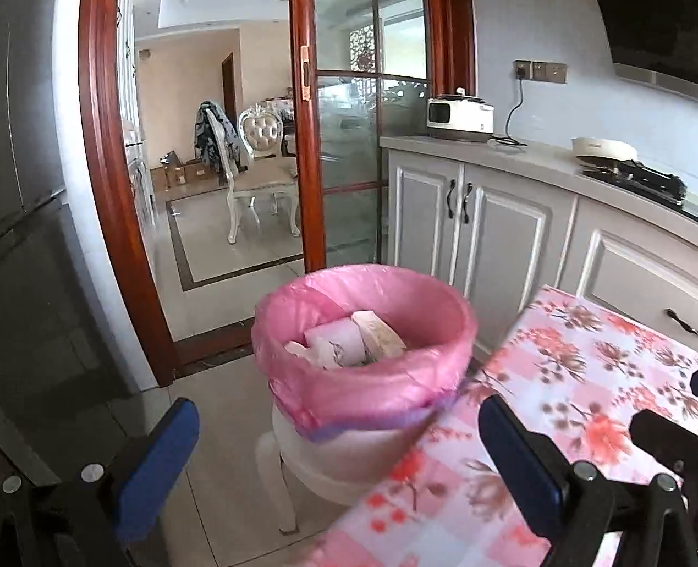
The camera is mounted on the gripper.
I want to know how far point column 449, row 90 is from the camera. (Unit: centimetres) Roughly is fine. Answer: About 141 centimetres.
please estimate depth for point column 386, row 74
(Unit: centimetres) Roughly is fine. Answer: About 127 centimetres.
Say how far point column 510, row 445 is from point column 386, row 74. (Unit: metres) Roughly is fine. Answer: About 1.53 metres.
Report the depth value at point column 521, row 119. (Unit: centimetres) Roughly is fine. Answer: About 122 centimetres.
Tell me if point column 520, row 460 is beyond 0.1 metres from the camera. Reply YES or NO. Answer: NO.
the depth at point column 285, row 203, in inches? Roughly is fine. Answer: About 122 inches.
